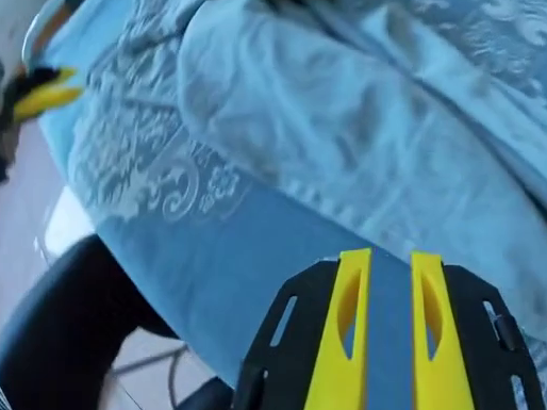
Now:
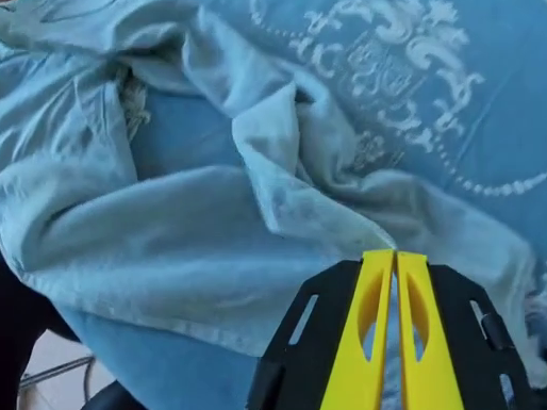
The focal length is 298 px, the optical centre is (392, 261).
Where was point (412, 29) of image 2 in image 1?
[517, 6]
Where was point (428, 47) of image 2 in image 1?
[538, 24]
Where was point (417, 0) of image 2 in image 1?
out of view
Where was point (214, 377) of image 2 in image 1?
hidden
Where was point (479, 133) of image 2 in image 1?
out of view
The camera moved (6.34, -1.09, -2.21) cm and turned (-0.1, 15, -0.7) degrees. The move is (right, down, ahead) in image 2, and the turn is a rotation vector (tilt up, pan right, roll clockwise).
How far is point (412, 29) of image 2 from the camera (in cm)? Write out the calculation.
Match in image 1: (517, 6)
Lens distortion: too large to triangulate
Estimated depth: about 34.1 cm
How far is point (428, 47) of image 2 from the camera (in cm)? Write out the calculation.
Match in image 1: (538, 24)
Lens distortion: too large to triangulate
Estimated depth: about 34.7 cm
